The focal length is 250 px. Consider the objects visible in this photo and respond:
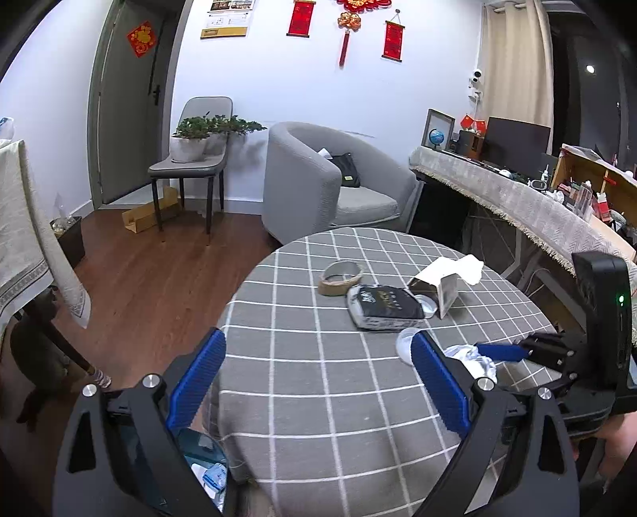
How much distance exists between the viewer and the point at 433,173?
52.84 inches

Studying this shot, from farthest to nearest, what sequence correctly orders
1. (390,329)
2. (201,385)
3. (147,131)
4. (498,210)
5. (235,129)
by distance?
(147,131) > (235,129) > (498,210) > (390,329) > (201,385)

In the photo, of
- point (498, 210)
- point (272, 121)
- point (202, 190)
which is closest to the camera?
point (498, 210)

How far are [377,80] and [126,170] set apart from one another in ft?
7.541

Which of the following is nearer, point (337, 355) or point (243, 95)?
point (337, 355)

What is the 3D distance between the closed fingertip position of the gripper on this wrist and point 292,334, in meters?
0.083

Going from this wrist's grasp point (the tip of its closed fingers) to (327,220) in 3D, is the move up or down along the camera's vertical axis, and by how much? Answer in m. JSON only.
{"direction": "up", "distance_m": 0.205}

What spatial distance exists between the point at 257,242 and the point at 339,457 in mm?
1313

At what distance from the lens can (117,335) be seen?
2.132 feet

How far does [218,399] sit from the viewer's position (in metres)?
0.145

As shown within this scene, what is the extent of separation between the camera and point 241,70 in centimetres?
112.9

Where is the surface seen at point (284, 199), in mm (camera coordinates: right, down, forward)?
(-146, -290, 1068)

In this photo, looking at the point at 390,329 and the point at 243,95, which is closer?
the point at 390,329

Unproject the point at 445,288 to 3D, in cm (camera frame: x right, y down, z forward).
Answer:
(14.8, 2.9, 25.3)

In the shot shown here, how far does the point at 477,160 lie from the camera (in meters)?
1.392

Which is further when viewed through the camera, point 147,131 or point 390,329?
point 147,131

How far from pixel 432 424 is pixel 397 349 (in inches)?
3.06

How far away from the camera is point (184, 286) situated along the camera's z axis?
956 millimetres

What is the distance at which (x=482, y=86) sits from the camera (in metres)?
1.161

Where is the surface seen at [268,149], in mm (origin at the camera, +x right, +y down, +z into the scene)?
(-235, -560, 1093)

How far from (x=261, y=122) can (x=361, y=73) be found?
73.4cm

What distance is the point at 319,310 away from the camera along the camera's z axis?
0.238 m

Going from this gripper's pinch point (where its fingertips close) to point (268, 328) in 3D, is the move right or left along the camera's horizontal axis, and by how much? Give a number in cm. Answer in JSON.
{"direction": "left", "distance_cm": 4.2}

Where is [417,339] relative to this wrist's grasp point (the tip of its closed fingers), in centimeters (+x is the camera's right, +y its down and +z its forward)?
(4.8, 0.1, -2.6)

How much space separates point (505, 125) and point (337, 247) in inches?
66.61

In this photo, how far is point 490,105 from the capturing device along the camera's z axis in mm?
1193

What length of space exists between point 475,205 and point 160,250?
2.063 meters
